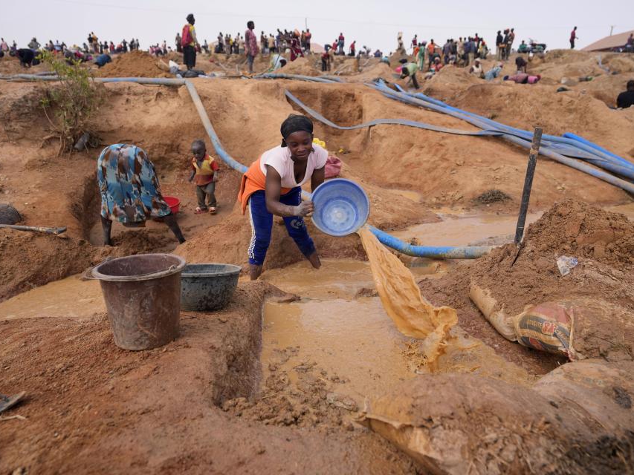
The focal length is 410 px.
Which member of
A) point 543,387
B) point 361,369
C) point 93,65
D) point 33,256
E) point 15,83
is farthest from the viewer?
point 93,65

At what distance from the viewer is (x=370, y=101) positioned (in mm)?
9890

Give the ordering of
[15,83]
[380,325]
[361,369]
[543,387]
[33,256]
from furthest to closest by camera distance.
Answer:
[15,83]
[33,256]
[380,325]
[361,369]
[543,387]

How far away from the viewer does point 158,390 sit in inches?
71.3

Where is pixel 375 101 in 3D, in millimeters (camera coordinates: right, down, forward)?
(1422, -3288, 9809)

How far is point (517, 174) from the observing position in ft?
22.9

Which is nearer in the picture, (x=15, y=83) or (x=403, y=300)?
(x=403, y=300)

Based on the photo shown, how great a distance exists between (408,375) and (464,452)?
103cm

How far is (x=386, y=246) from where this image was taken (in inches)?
172

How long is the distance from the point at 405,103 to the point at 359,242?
21.5 ft

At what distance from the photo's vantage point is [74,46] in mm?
24870

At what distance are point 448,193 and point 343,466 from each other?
6.22 m

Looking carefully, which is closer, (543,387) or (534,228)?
(543,387)

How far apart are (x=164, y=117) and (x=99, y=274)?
20.6 feet

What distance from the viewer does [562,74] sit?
18.4 meters

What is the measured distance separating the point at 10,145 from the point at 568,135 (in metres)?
10.0

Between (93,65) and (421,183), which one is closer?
(421,183)

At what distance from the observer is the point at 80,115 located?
6711 mm

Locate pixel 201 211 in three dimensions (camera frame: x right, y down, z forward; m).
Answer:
(-1.92, -0.43, 6.85)

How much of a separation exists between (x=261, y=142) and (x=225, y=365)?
18.4 ft

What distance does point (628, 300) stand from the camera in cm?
239

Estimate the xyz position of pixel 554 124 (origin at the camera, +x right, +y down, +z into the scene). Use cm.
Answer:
(565, -269, 954)

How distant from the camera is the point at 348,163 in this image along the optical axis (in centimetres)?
927
